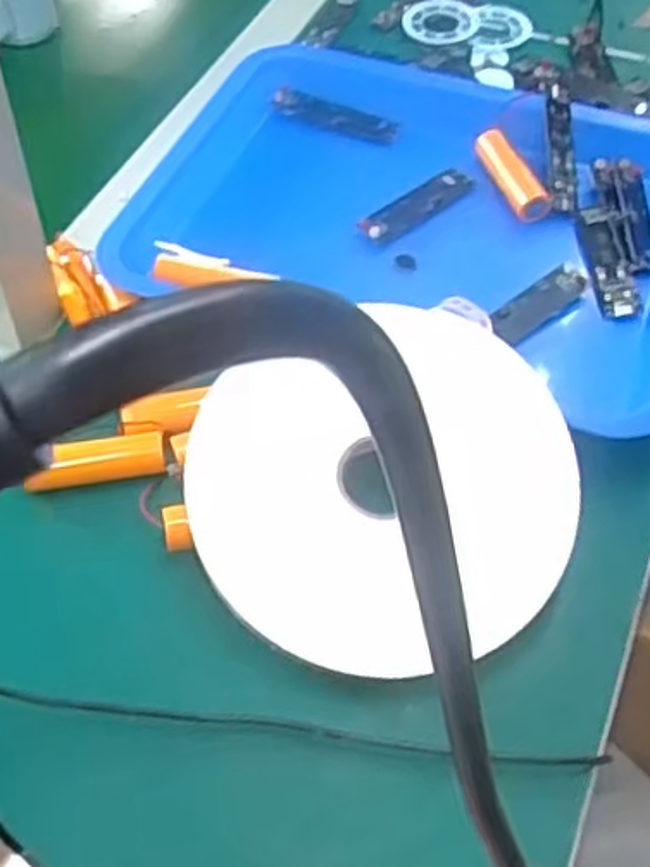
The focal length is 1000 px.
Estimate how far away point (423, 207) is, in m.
0.63
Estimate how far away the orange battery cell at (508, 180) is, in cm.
64.1
